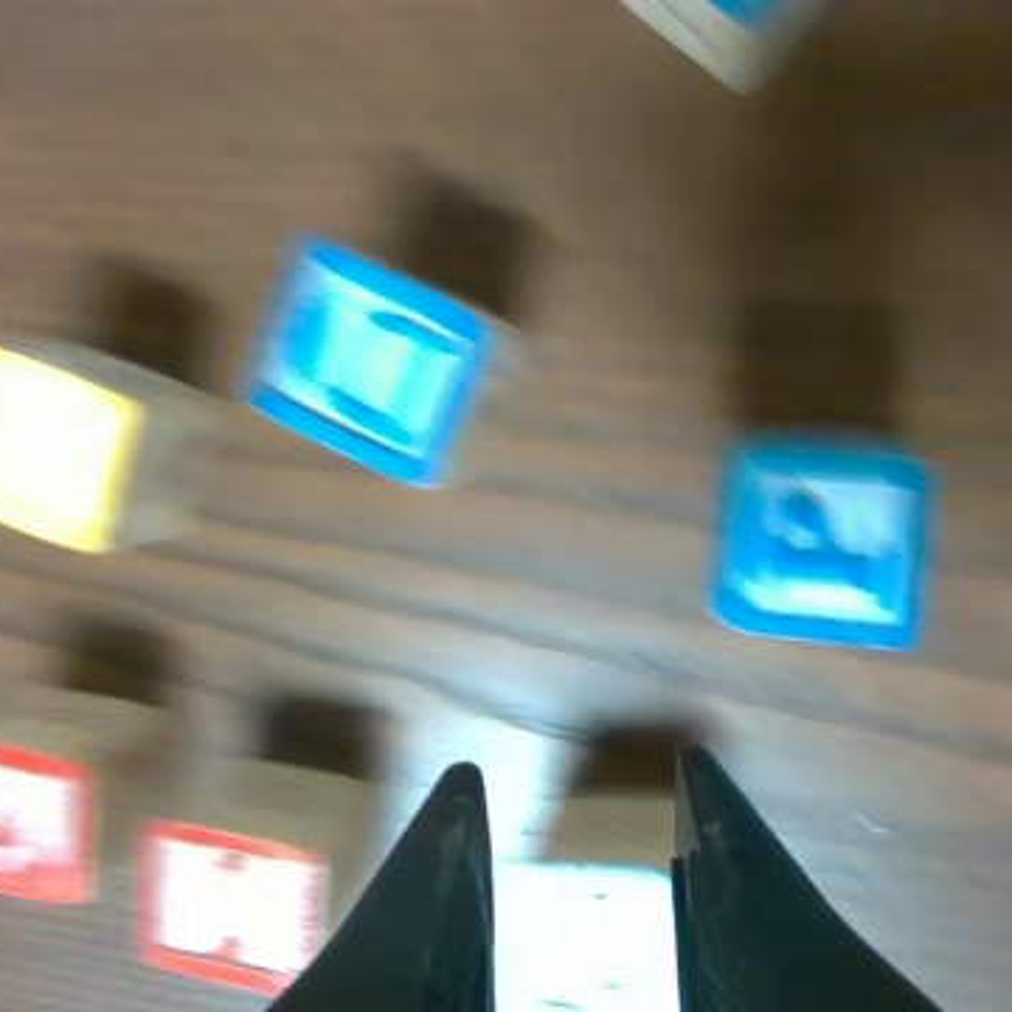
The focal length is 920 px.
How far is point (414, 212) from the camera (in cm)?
17.4
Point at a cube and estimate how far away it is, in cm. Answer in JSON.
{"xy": [375, 347], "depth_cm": 14.7}
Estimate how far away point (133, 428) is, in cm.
16.2
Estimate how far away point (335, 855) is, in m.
0.17
